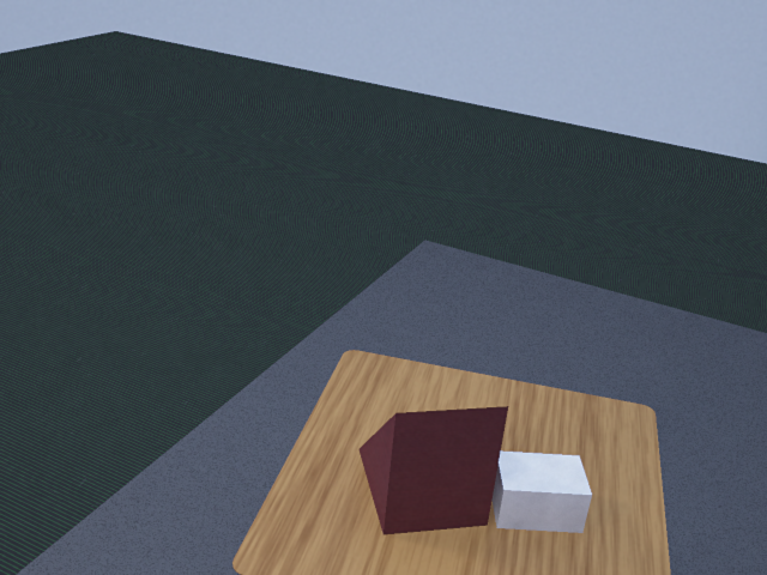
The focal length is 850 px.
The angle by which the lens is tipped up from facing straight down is 63°.
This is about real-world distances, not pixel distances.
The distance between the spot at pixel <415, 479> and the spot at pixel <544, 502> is 11.8cm.
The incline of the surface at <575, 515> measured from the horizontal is 90°.
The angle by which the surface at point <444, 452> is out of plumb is 0°.
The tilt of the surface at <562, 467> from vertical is 90°.
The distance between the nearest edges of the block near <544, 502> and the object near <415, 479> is 0.8cm.
